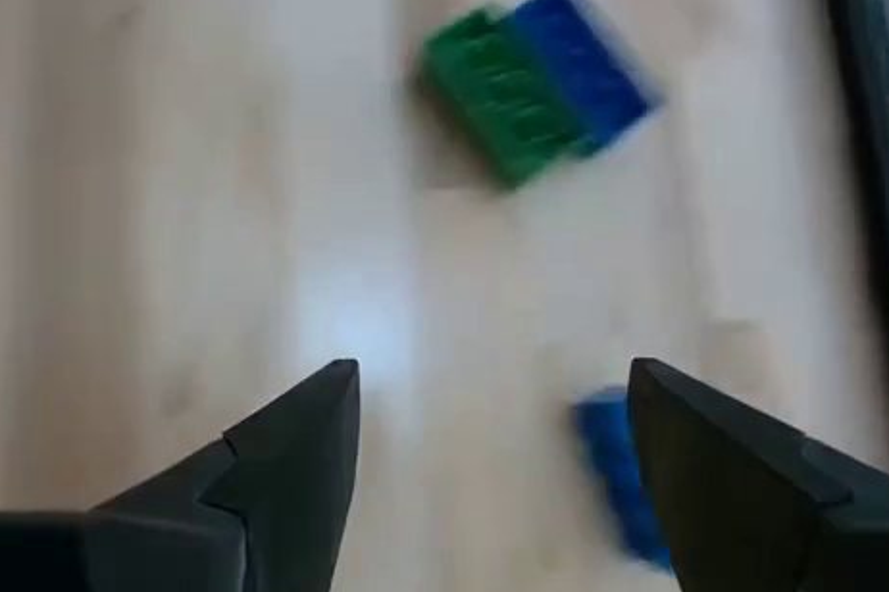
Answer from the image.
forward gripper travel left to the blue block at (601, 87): 15.2 cm
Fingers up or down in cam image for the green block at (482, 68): up
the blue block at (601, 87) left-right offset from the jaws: 5.4 cm to the right
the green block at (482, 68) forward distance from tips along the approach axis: 14.6 cm
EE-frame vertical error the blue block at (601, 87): 4.2 cm up
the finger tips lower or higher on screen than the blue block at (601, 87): lower
